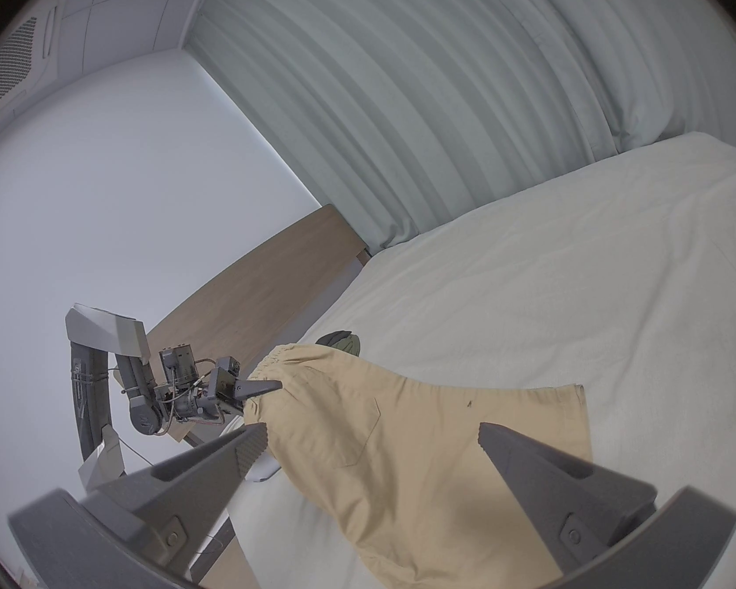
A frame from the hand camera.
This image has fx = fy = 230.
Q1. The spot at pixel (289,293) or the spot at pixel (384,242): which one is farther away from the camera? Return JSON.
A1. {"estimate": "spot at pixel (384,242)"}

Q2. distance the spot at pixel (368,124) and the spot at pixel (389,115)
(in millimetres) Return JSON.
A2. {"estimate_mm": 146}

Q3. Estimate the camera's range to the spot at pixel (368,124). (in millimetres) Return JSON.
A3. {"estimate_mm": 1068}

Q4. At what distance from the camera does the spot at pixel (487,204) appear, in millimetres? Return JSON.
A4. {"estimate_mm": 1043}

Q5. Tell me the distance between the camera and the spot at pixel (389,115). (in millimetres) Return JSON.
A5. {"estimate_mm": 964}

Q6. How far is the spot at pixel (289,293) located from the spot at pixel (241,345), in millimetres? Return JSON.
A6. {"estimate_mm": 353}

